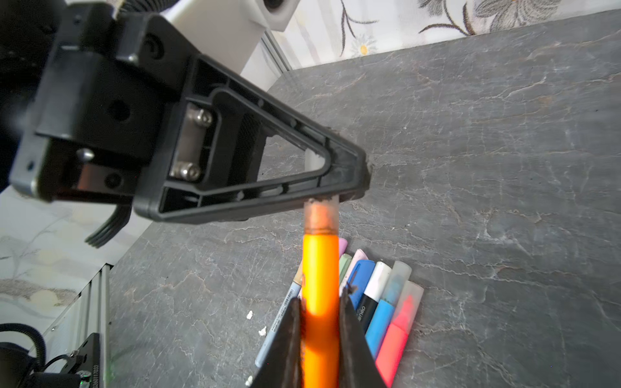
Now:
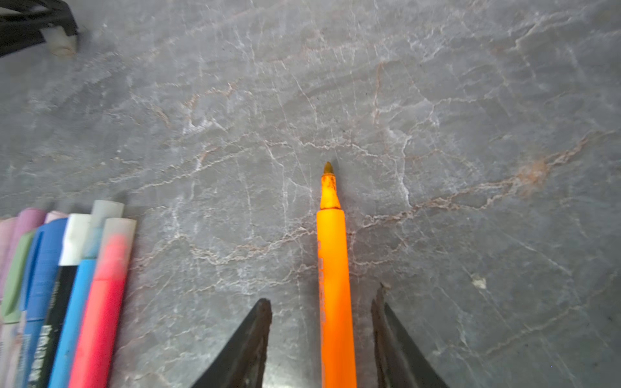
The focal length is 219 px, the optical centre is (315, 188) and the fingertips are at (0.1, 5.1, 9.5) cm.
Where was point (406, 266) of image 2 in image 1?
out of view
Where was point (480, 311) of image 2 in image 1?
out of view
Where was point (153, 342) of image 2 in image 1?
out of view
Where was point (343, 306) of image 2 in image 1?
out of view
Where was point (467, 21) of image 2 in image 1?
out of view
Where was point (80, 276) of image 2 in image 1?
[380, 312]
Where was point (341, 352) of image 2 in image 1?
out of view
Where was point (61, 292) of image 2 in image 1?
[364, 316]
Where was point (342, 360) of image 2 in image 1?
out of view
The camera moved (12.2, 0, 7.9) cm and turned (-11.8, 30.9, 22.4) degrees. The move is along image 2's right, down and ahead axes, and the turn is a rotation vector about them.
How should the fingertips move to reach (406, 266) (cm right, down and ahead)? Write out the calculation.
Same point in image 1: out of view, so can't triangulate
Depth by eye ≈ 11.3 cm
Right of the camera ≈ 4.7 cm
Down from the camera ≈ 3.8 cm
Offset = (right, down, depth) − fingertips = (4.7, 3.8, 11.3) − (0.1, 5.1, 9.5) = (4.6, -1.3, 1.8) cm
Would closing now pinch that exact spot? no
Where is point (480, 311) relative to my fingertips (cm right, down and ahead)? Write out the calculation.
Same point in image 1: out of view, so can't triangulate
Depth by eye ≈ 10.2 cm
Right of the camera ≈ 7.7 cm
Down from the camera ≈ 5.4 cm
Offset = (right, down, depth) − fingertips = (7.7, 5.4, 10.2) − (0.1, 5.1, 9.5) = (7.6, 0.3, 0.7) cm
Would closing now pinch that exact spot? no
